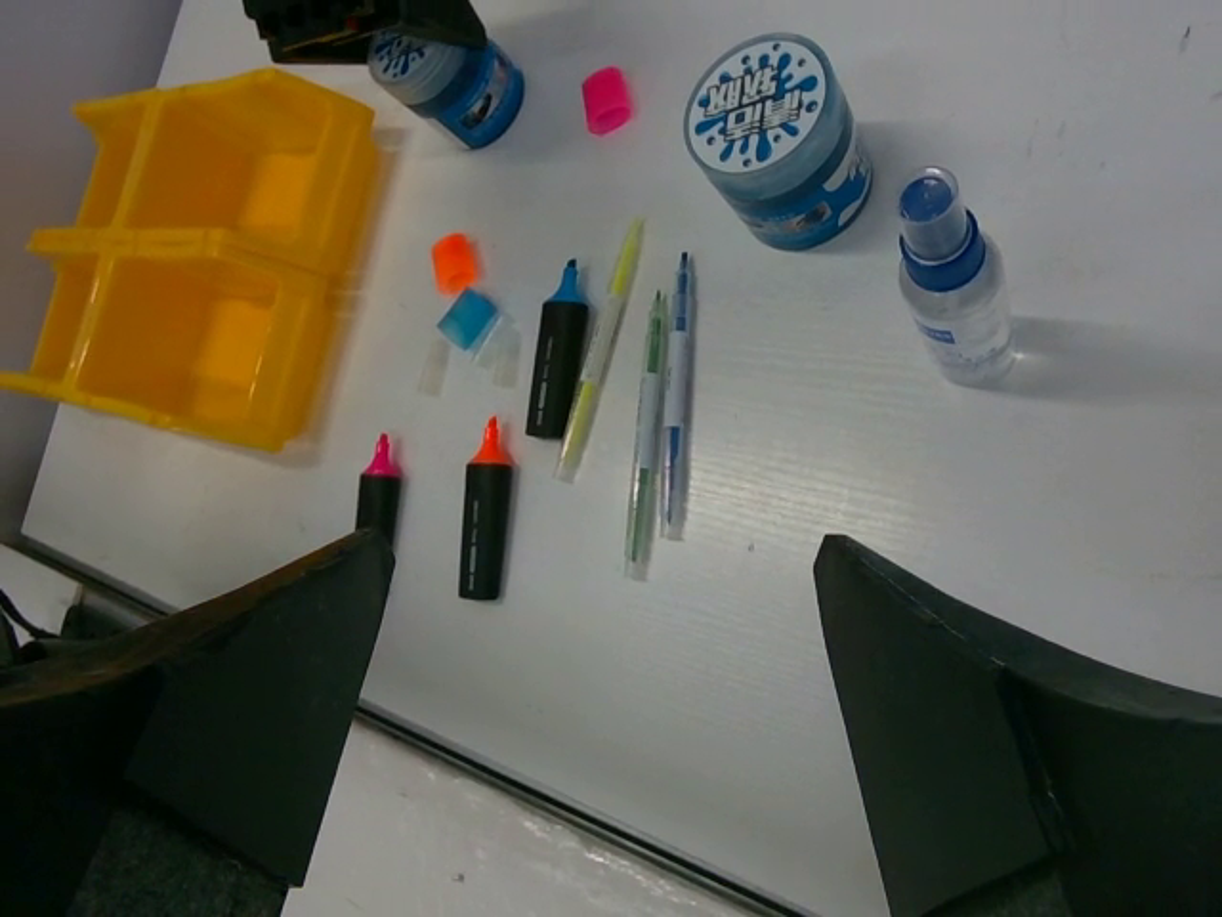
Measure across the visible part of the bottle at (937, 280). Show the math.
True size ≈ 3.1 cm
Opposite edges: (902, 286), (1004, 270)
Size in pixels = √((1004 - 902)² + (286 - 270)²) = 103 px
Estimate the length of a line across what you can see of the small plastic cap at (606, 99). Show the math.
True size ≈ 3.5 cm
Opposite edges: (603, 70), (611, 130)
Size in pixels = √((611 - 603)² + (130 - 70)²) = 61 px
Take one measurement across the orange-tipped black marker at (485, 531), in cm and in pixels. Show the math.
True size ≈ 9.8 cm
Opposite edges: (481, 598), (493, 417)
Size in pixels = √((493 - 481)² + (598 - 417)²) = 181 px
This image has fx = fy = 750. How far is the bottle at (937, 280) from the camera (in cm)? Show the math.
Distance from the camera = focal length · true size / size in pixels = 750 · 3.1 / 103 = 22.6 cm
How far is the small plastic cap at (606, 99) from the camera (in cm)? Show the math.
Distance from the camera = focal length · true size / size in pixels = 750 · 3.5 / 61 = 43.0 cm
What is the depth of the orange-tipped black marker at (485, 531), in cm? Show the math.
Distance from the camera = focal length · true size / size in pixels = 750 · 9.8 / 181 = 40.6 cm
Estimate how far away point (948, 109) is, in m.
0.330
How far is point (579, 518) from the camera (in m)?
0.385
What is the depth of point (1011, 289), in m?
0.303
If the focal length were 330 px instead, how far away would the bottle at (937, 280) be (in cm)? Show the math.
Distance from the camera = focal length · true size / size in pixels = 330 · 3.1 / 103 = 9.9 cm
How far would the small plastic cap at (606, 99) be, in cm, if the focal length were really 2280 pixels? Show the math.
Distance from the camera = focal length · true size / size in pixels = 2280 · 3.5 / 61 = 130.8 cm
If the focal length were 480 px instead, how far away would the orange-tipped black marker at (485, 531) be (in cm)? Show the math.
Distance from the camera = focal length · true size / size in pixels = 480 · 9.8 / 181 = 26.0 cm
